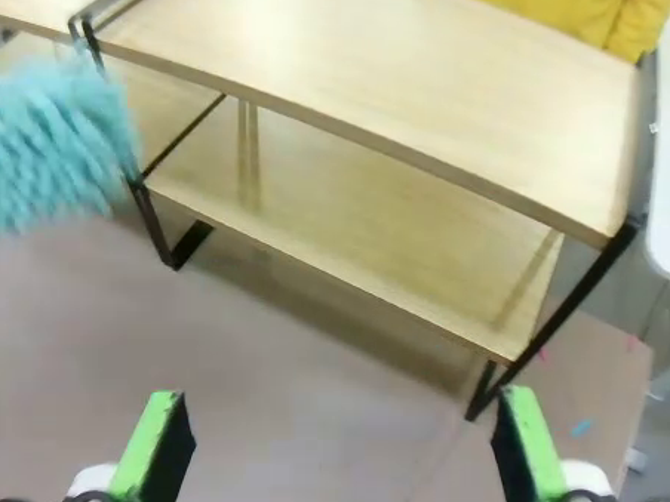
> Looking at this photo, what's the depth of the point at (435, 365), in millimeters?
The depth is 597 millimeters.
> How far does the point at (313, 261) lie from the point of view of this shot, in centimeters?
47.3 centimeters from the camera.
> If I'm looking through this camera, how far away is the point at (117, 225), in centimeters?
68.4 centimeters from the camera.
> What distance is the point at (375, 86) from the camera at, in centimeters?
That's 33.8 centimeters.
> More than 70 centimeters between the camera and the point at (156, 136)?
No.
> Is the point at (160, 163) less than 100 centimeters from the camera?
Yes.
